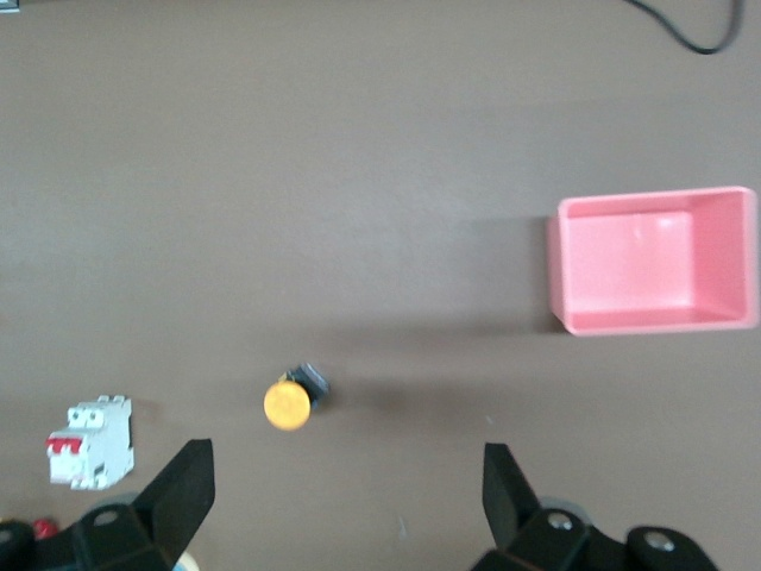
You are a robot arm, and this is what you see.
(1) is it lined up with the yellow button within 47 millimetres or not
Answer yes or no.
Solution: No
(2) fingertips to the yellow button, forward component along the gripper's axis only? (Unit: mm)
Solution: 213
